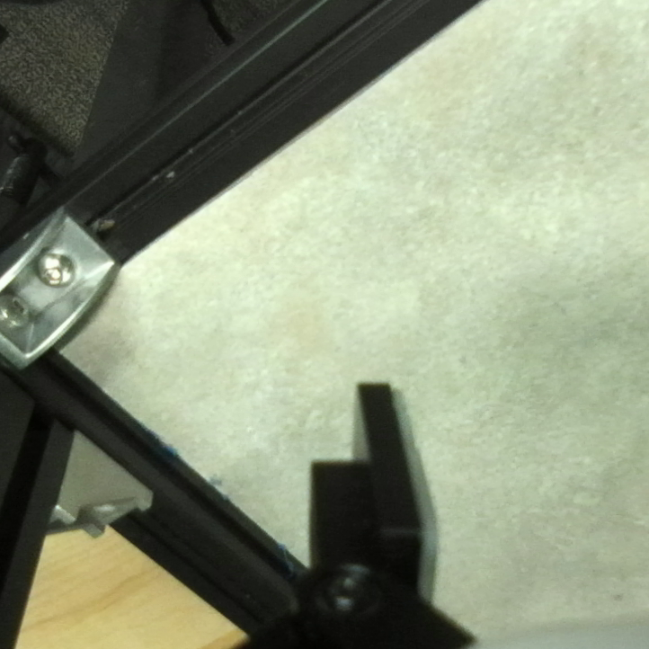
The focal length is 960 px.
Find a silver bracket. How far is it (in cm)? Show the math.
Position in the image: (40, 287)
Endpoints: (2, 255), (73, 326)
Size in pixels = √((73 - 2)² + (326 - 255)²) = 100 px
Actual size ≈ 2.3 cm
Depth = focal length · actual size / size in pixels = 960 · 2.3 / 100 = 22.1 cm
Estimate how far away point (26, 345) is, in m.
0.22
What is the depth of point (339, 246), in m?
0.23
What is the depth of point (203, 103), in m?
0.21
